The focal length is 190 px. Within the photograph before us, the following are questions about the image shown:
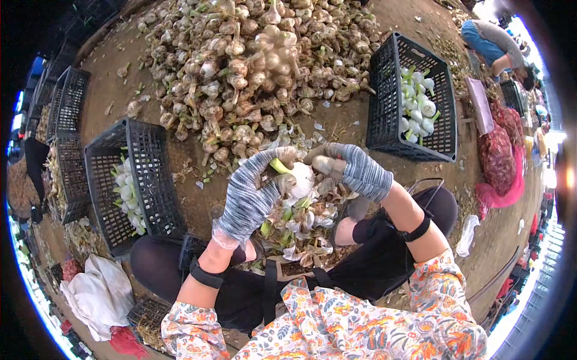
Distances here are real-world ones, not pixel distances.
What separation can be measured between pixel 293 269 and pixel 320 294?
403mm

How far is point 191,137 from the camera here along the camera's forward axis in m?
0.615

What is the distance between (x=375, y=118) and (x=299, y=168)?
0.504 meters

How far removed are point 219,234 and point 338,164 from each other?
0.625 ft

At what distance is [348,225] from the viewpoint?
582 millimetres

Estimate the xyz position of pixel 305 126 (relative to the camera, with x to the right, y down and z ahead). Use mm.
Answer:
(64, -204, 640)

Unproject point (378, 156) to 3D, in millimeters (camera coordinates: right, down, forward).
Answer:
(358, -106, 662)

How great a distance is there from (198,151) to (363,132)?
633mm

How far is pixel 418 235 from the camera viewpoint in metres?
0.248

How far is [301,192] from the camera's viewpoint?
10.56 inches

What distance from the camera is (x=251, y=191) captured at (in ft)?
0.759

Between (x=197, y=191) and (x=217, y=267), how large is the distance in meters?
0.470

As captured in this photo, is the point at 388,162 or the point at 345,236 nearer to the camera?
the point at 345,236

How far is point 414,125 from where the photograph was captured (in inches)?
22.20

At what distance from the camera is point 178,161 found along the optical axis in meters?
0.623

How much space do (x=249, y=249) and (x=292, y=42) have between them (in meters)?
0.650

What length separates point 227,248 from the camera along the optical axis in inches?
9.23

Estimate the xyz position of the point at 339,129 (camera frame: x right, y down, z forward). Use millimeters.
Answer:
(194, -200, 648)

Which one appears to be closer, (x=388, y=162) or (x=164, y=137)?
(x=164, y=137)

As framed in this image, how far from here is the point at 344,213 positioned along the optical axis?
637 mm
